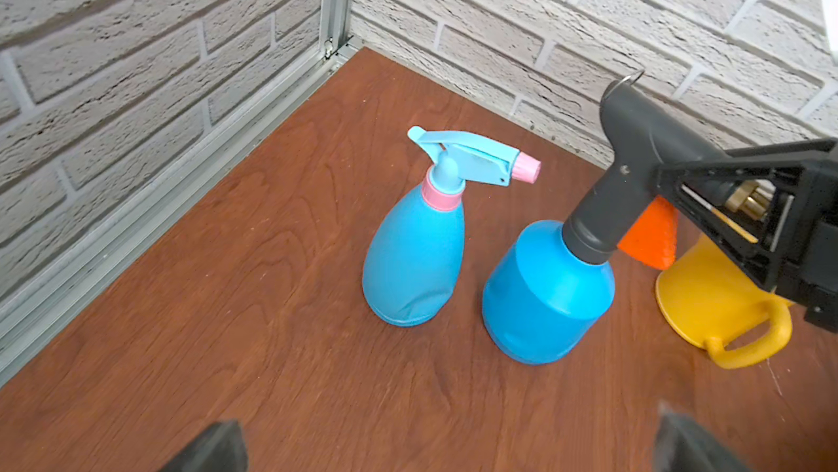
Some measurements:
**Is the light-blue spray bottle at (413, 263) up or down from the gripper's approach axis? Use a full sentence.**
In the gripper frame, pointing straight at the light-blue spray bottle at (413, 263) requires the gripper to move down.

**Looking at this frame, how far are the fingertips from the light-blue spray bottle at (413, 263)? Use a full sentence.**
Distance from the claw tips to the light-blue spray bottle is estimated at 24.8 centimeters.

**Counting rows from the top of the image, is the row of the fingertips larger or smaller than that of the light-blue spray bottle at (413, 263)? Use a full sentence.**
The row number is larger for the fingertips.

